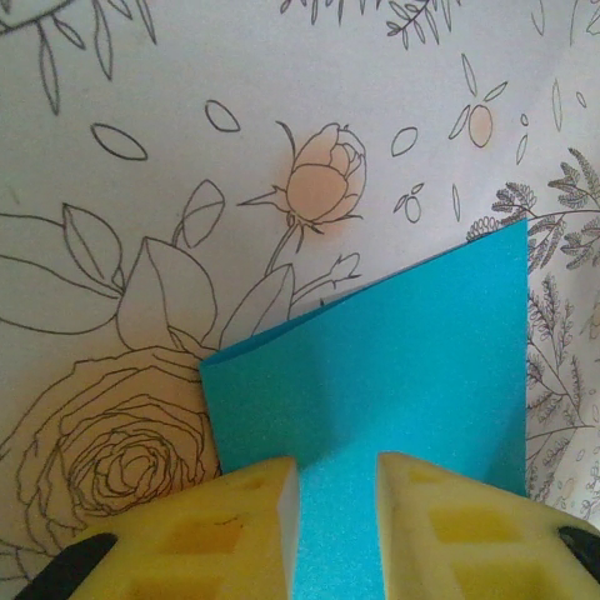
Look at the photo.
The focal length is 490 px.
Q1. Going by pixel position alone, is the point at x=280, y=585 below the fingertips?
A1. Yes.

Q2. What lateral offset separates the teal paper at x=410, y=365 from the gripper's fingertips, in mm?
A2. Roughly 17 millimetres right for the teal paper at x=410, y=365.

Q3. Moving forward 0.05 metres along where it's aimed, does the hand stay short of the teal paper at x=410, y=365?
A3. No

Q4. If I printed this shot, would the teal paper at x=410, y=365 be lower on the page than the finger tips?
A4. No.

